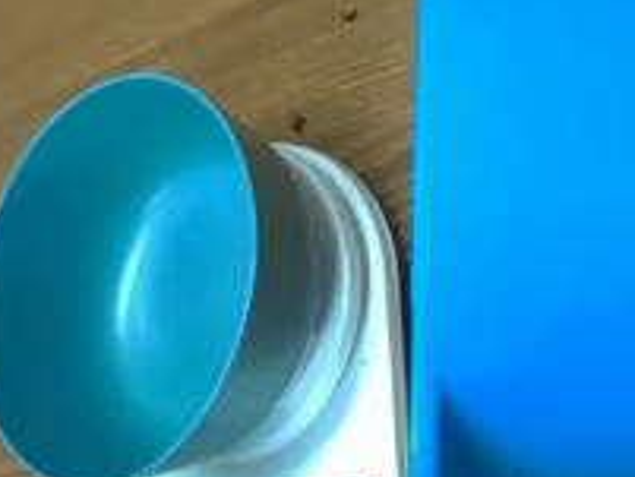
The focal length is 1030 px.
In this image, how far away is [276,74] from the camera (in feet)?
1.73

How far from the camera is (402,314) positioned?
0.45 meters

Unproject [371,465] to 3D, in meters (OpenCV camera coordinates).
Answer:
(0.023, 0.092, 0.419)

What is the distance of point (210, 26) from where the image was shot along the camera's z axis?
567 mm

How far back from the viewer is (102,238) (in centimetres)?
49.3

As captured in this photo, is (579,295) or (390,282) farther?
(390,282)

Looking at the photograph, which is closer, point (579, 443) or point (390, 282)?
point (579, 443)

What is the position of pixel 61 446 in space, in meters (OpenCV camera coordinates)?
(-0.103, 0.085, 0.441)

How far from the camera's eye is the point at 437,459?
9.0cm

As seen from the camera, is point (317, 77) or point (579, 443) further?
point (317, 77)

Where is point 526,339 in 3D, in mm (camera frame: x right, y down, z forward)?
(19, 9, 91)

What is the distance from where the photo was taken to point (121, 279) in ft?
1.63

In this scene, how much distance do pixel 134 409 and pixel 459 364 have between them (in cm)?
39.6

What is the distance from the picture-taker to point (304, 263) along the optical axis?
1.307ft

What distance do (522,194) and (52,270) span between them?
0.42m

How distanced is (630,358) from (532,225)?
1.5 cm

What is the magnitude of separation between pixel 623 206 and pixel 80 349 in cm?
42.0

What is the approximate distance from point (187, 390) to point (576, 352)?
15.27 inches

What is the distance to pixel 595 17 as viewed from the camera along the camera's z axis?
0.312 feet

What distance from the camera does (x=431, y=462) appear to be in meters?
0.09

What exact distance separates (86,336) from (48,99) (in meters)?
0.21

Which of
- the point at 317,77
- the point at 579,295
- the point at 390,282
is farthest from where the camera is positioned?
the point at 317,77

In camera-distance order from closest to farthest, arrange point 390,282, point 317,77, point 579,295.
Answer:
point 579,295 → point 390,282 → point 317,77
